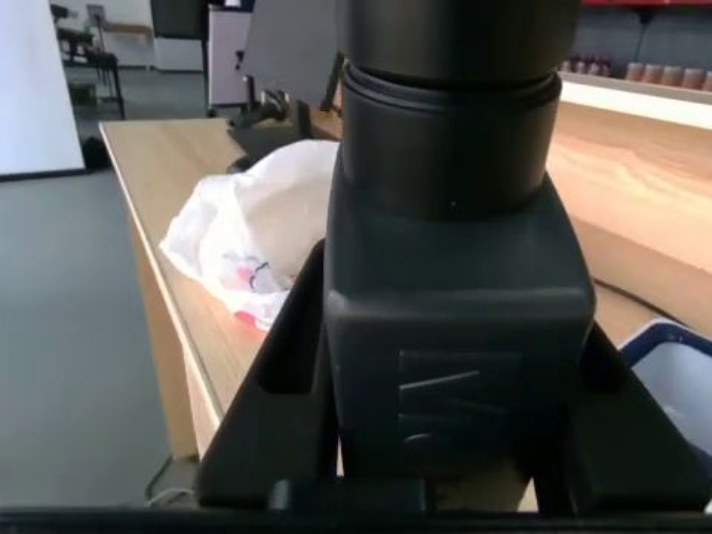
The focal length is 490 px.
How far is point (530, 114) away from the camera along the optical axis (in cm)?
6.4

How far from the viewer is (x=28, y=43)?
3.03 metres

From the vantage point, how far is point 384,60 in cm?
6.1

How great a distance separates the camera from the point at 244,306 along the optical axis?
0.36 m

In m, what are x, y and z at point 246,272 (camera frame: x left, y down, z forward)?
(0.084, 0.004, 0.384)

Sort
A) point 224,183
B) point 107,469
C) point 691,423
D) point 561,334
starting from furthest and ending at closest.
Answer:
1. point 107,469
2. point 224,183
3. point 691,423
4. point 561,334

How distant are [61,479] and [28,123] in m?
2.65

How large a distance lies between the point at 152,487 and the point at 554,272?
1.55 meters

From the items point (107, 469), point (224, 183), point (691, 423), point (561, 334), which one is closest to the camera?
point (561, 334)

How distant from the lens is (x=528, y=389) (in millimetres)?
70

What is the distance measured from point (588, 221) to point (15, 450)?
1.68 metres

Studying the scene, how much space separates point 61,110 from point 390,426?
3.84m

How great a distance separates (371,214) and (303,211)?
431 mm

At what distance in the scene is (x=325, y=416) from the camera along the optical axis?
7.7 cm

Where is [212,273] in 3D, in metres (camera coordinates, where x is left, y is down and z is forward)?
(0.109, 0.005, 0.380)

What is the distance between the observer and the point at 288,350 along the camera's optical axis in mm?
87

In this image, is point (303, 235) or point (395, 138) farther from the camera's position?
point (303, 235)

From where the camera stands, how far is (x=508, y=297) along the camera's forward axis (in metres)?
0.06

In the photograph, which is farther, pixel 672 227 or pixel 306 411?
pixel 672 227

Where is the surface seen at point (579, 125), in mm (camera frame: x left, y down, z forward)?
(-273, -172, 567)

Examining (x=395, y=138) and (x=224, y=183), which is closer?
(x=395, y=138)

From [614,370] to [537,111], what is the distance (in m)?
0.05

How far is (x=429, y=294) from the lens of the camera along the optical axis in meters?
0.06
